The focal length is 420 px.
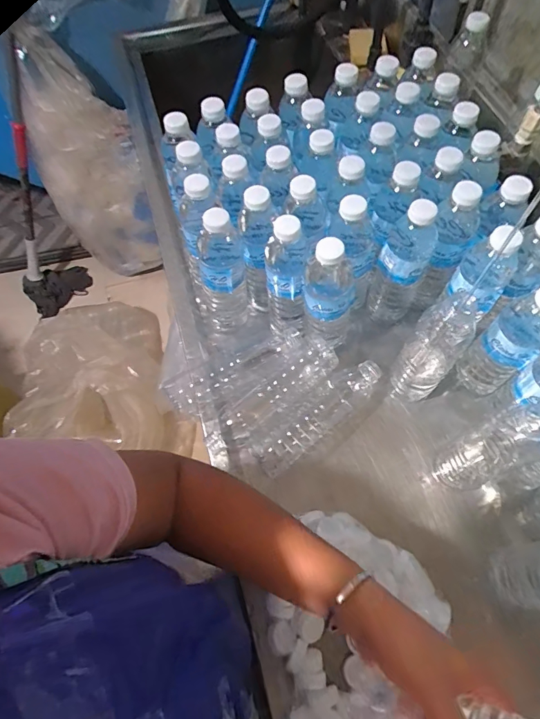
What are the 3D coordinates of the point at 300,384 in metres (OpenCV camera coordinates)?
(0.043, 0.035, 0.589)

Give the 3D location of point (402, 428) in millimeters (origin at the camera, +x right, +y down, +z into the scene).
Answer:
(184, 96, 584)

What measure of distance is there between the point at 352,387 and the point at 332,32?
37.64 inches

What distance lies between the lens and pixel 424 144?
0.576 meters

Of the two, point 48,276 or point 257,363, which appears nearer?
point 257,363

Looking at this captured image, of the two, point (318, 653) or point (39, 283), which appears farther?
point (39, 283)

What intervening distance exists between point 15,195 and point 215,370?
199.9cm

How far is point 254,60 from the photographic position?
102.7 centimetres

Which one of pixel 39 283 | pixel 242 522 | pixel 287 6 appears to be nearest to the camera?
pixel 242 522

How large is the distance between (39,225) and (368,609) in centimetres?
213.6

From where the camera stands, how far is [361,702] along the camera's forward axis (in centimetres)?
41.7

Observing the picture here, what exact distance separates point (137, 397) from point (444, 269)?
1.022 metres

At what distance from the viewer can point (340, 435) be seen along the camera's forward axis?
56.2 cm

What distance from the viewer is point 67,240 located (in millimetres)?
1834

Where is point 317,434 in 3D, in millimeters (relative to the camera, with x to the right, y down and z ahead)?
(63, 100, 558)

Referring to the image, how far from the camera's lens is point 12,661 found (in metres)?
0.189

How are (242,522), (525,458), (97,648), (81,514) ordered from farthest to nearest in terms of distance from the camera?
1. (525,458)
2. (242,522)
3. (81,514)
4. (97,648)

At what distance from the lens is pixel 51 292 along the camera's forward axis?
175.2 centimetres

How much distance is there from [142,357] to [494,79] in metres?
1.209

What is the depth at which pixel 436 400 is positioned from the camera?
598 millimetres

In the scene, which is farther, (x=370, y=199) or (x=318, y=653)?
(x=370, y=199)

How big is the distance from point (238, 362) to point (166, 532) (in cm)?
26.1

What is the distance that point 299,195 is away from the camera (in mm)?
508
